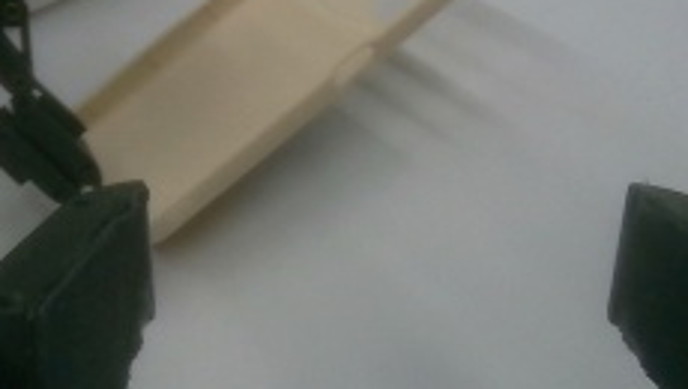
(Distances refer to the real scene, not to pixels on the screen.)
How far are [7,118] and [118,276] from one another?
0.157 m

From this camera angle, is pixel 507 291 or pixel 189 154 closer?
pixel 507 291

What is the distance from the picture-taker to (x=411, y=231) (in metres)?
0.231

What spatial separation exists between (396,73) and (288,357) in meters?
0.139

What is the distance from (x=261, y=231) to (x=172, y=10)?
0.519 ft

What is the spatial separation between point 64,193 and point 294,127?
0.086 meters

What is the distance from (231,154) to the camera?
0.729 ft

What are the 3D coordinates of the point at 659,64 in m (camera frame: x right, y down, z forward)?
(0.132, -0.055, 0.275)

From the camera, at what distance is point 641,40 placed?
286 mm

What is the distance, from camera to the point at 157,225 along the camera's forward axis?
223 mm

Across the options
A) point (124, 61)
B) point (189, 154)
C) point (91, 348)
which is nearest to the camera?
point (91, 348)

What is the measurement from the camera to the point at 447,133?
0.852 feet

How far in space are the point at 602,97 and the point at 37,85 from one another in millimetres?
213

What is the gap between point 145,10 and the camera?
335 millimetres

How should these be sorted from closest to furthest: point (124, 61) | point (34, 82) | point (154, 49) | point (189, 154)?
point (34, 82), point (189, 154), point (154, 49), point (124, 61)

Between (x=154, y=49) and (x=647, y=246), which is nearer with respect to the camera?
(x=647, y=246)

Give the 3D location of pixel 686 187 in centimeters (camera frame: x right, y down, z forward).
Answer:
(12.1, -0.3, 23.3)

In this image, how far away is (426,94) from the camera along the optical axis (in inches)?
10.84

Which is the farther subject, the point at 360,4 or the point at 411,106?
the point at 411,106

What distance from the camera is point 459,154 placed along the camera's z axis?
252 mm

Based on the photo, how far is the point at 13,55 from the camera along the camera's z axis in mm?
203

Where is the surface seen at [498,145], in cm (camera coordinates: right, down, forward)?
(5.9, -1.9, 25.3)

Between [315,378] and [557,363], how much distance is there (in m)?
0.072
